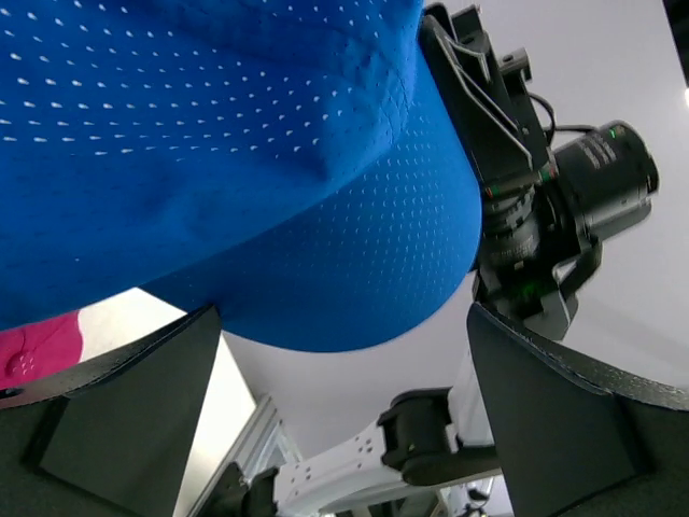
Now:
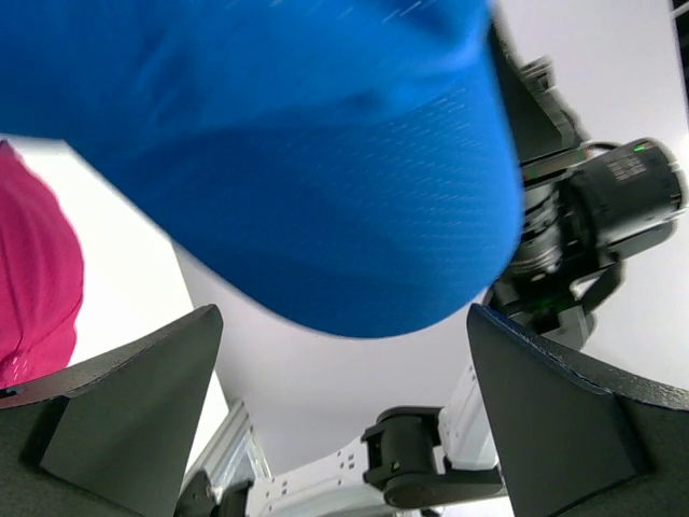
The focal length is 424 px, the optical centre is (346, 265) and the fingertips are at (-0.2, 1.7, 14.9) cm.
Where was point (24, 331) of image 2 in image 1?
[26, 332]
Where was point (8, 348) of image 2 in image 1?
[13, 348]
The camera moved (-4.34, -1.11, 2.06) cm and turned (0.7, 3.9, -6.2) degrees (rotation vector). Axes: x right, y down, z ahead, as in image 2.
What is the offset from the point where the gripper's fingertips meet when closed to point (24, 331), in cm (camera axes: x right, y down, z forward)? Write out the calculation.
Same point in image 1: (26, 332)
Lens distortion: small
Corrected for the turn = (26, 332) rotated by (-0.7, -3.9, 6.2) degrees = (-28, 303)
Shift in x = -28 - 24 = -52 px
Pixels from centre = -28 - 346 = -374 px
Depth = (focal length × move right - pixels from centre × move ahead) / shift = (424 × (-4.34) - (-374) × 2.06) / (-52) = (-1840.16 - (-770.44)) / (-52) = -1069.72 / (-52) = 20.6 cm
Right of the camera ≈ -15.9 cm
Down from the camera ≈ 3.3 cm
Offset = (right, down, depth) - fingertips = (-15.9, 3.3, 20.6) - (-0.2, 1.7, 14.9) = (-15.7, 1.6, 5.7) cm
Between the fingers? no
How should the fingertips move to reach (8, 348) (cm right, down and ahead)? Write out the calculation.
Same point in image 1: (13, 348)
Lens distortion: small
Corrected for the turn = (13, 348) rotated by (-0.7, -3.9, 6.2) degrees = (-45, 318)
Shift in x = -45 - 8 = -53 px
Pixels from centre = -45 - 346 = -391 px
Depth = (focal length × move right - pixels from centre × move ahead) / shift = (424 × (-4.34) - (-391) × 2.06) / (-53) = (-1840.16 - (-805.46)) / (-53) = -1034.7 / (-53) = 19.5 cm
Right of the camera ≈ -15.8 cm
Down from the camera ≈ 3.9 cm
Offset = (right, down, depth) - fingertips = (-15.8, 3.9, 19.5) - (-0.2, 1.7, 14.9) = (-15.6, 2.2, 4.6) cm
Between the fingers? no
